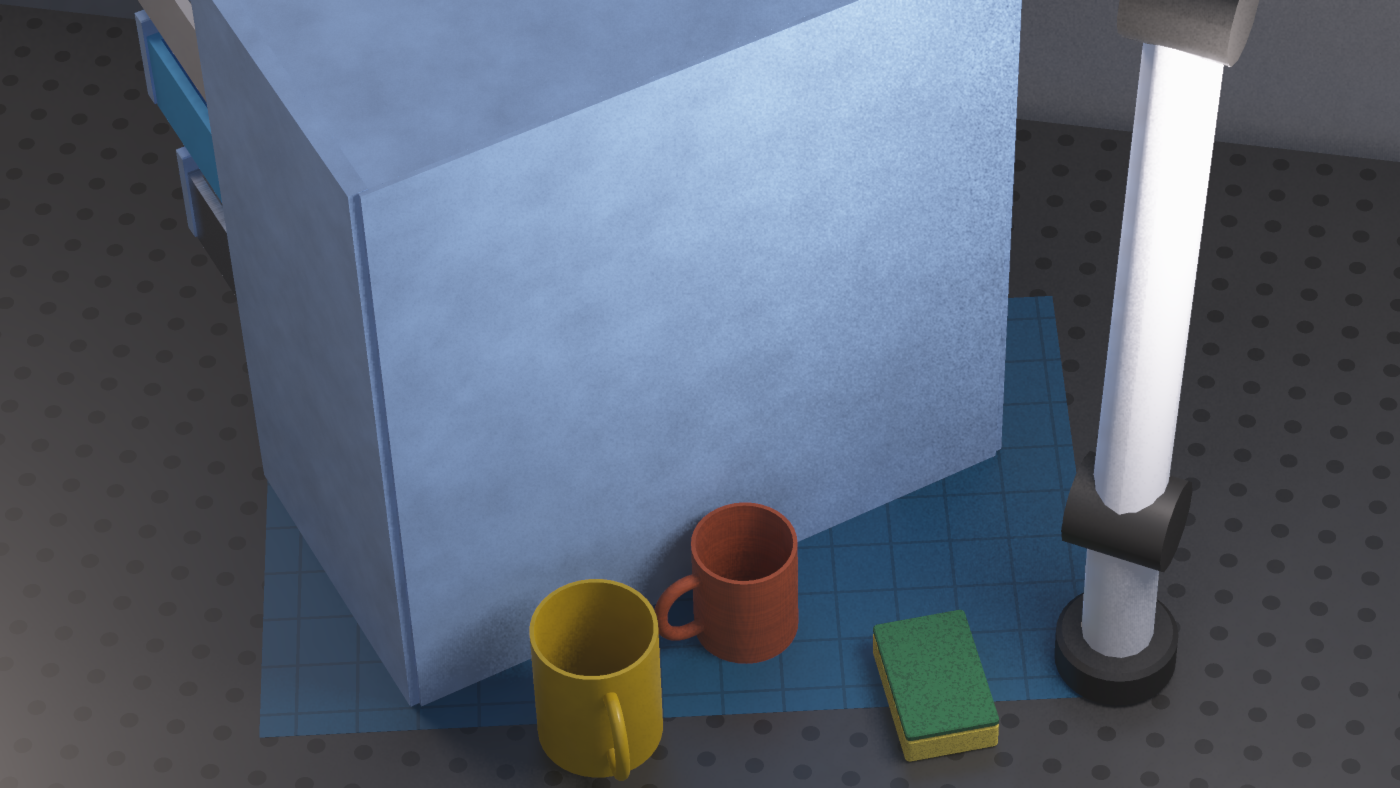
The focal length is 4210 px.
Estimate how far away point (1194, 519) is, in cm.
304.9
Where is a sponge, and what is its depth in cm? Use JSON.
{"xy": [935, 685], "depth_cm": 291.5}
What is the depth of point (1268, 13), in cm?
329.9
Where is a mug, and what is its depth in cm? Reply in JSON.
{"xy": [597, 678], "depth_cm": 282.5}
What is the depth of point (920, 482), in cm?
306.9
